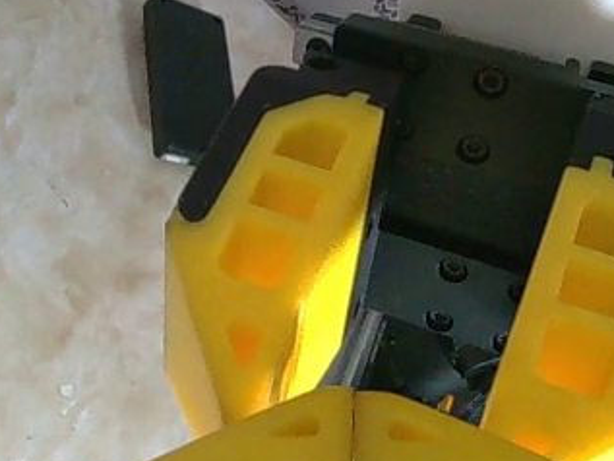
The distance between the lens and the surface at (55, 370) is 17.8 inches.
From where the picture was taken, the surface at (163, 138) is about 21.7 inches away.
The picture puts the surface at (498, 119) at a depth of 5.9 inches.
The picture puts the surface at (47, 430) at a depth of 17.1 inches.
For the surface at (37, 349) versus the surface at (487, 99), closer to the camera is the surface at (487, 99).
